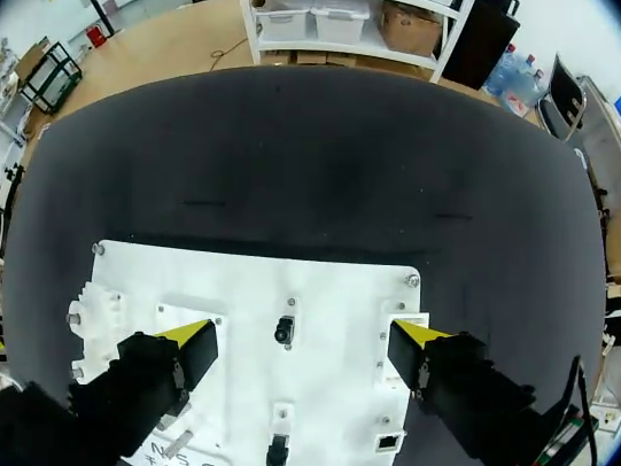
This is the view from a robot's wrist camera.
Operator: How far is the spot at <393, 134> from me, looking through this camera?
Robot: 8.0 inches
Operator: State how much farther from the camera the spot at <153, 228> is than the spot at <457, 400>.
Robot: 5.4 inches
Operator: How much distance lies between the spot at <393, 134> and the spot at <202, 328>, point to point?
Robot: 8.4 inches
